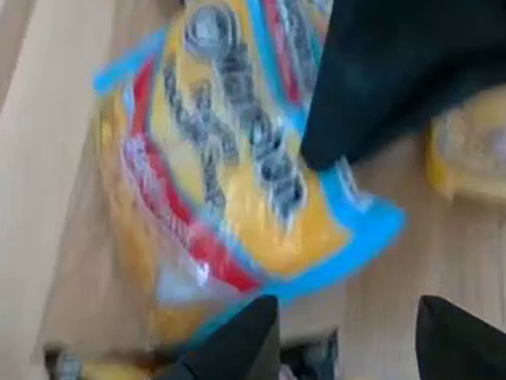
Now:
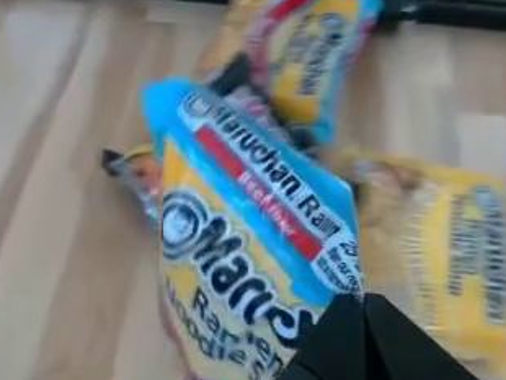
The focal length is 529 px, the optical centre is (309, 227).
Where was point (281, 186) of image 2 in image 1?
moved
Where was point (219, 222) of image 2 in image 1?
moved
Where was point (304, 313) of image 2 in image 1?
moved
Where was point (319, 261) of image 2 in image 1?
moved
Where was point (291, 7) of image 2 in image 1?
out of view
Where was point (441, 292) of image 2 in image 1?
out of view
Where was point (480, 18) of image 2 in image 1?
out of view
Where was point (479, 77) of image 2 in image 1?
out of view
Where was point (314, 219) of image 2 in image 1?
moved
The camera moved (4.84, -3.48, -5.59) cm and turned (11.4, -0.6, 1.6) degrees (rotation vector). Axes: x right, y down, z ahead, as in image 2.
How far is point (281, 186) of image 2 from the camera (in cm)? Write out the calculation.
In image 1: it moved, so can't triangulate
Estimated depth ≈ 13.5 cm
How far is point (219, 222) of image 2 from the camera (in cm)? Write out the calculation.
In image 1: it moved, so can't triangulate
Estimated depth ≈ 13.9 cm
